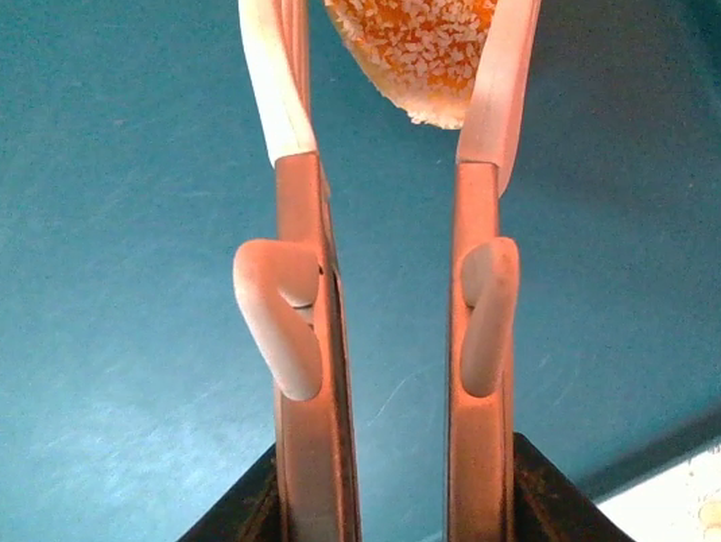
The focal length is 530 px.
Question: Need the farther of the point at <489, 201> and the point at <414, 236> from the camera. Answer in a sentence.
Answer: That's the point at <414, 236>.

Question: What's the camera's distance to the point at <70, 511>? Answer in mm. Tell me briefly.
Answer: Around 202 mm.

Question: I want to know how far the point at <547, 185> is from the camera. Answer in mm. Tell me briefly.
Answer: About 179 mm from the camera.

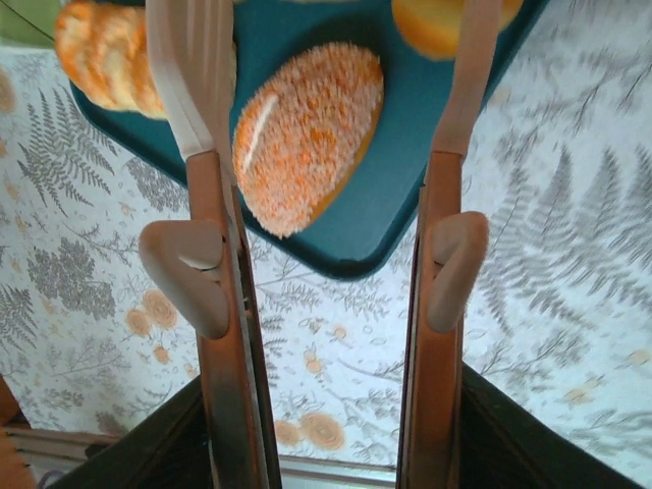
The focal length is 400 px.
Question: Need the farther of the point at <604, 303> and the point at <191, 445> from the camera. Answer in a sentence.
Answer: That's the point at <604, 303>.

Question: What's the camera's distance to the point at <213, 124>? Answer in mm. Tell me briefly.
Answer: Around 92 mm.

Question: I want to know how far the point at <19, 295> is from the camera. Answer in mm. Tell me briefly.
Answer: About 456 mm from the camera.

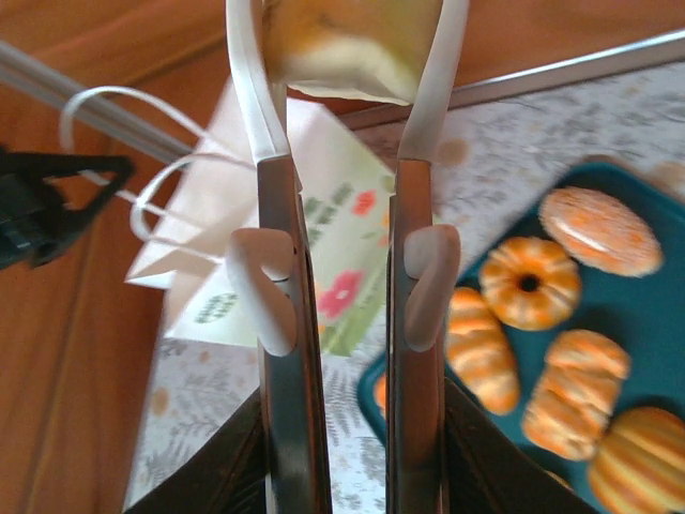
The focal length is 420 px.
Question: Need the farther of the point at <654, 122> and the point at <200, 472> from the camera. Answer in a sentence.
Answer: That's the point at <654, 122>.

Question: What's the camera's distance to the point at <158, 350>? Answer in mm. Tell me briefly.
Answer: Around 722 mm.

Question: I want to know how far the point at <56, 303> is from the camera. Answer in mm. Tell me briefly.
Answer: About 645 mm from the camera.

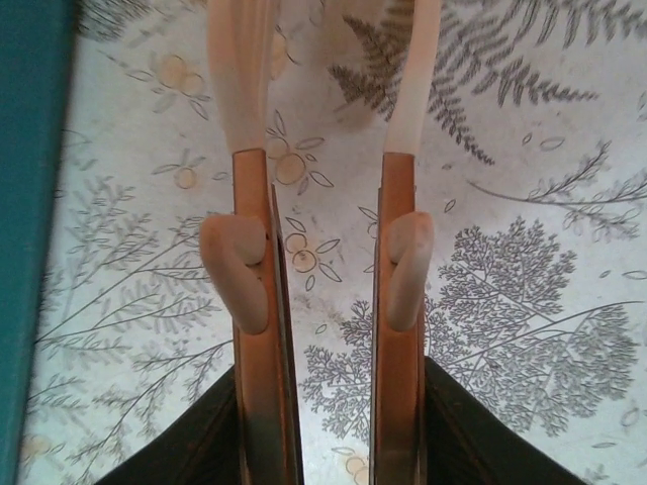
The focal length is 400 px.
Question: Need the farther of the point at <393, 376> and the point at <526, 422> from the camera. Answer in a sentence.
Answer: That's the point at <526, 422>.

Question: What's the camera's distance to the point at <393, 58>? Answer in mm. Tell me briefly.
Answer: Around 147 mm.

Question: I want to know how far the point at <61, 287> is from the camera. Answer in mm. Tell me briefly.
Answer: About 168 mm from the camera.

